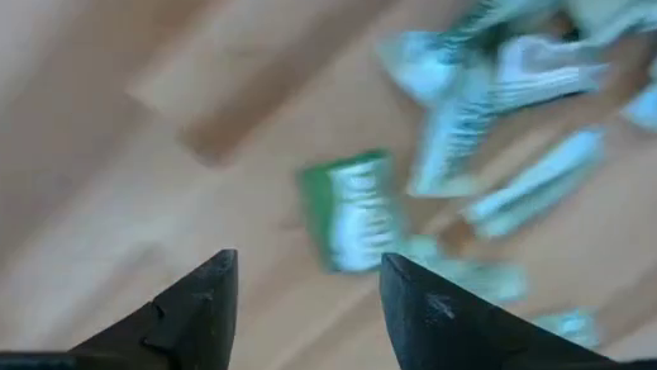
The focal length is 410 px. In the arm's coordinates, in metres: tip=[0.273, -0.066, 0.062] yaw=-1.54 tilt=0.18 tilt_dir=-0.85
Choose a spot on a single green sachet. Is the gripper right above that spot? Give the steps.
Single green sachet: pixel (353, 212)
Going straight down, the gripper lands at: (281, 211)
Error right in the picture ≈ 0.029 m
Error up in the picture ≈ 0.000 m
Picture right, in the arm's axes = (cos(yaw), sin(yaw)) = (cos(-1.54), sin(-1.54)) = (0.031, -1.000)
Picture up, in the arm's axes = (-sin(yaw), cos(yaw)) = (1.000, 0.031)
Move = error right * picture right + error up * picture up = 0.029 * (0.031, -1.000) + 0.000 * (1.000, 0.031) = (0.001, -0.029) m
Target = tip + move = (0.273, -0.066) + (0.001, -0.029) = (0.274, -0.095) m
Distance to move = sqrt(0.001^2 + (-0.029)^2) = 0.029 m
Lined up (within 0.02 m)? 0.029 >= 0.02, so no
